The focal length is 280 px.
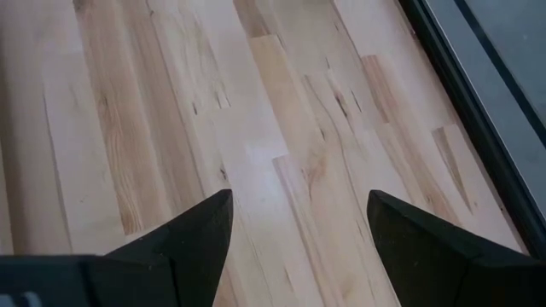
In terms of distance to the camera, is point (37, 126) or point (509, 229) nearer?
point (37, 126)

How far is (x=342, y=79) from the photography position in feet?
1.110

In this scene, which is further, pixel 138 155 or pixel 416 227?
pixel 138 155

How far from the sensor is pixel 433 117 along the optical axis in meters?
0.343

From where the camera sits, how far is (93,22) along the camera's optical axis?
0.308 m

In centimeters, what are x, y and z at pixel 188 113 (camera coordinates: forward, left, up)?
(29.6, 9.4, 4.5)

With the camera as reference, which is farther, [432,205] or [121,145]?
[432,205]

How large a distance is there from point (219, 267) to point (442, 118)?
1.153 ft

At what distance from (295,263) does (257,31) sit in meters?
0.270

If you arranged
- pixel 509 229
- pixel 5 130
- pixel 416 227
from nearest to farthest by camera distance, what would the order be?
1. pixel 416 227
2. pixel 5 130
3. pixel 509 229

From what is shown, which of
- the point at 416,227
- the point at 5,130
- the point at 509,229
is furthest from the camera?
the point at 509,229

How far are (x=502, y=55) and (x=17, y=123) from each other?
198.0 cm

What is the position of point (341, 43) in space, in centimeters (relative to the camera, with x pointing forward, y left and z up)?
(35.3, -8.3, 14.3)

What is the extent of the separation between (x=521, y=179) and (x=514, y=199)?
2.5 centimetres

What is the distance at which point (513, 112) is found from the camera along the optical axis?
4.634 ft

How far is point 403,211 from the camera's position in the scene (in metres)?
0.084

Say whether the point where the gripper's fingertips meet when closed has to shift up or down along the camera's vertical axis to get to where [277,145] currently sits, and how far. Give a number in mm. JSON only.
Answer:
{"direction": "up", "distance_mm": 30}

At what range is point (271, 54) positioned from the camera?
33.3 cm

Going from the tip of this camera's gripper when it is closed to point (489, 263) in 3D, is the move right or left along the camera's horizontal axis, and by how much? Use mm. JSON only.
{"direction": "right", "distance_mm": 32}

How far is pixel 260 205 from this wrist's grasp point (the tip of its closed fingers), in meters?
0.177

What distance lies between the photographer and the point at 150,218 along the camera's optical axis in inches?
10.30

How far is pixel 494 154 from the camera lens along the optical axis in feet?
1.070

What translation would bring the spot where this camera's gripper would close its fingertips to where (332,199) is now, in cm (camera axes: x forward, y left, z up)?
(18.4, -4.8, -2.8)

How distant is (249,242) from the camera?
0.269 m

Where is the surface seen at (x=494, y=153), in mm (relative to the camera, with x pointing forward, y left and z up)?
(326, -259, 2)

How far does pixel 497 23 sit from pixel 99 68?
79.69 inches

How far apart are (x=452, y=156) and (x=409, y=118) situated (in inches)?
2.72
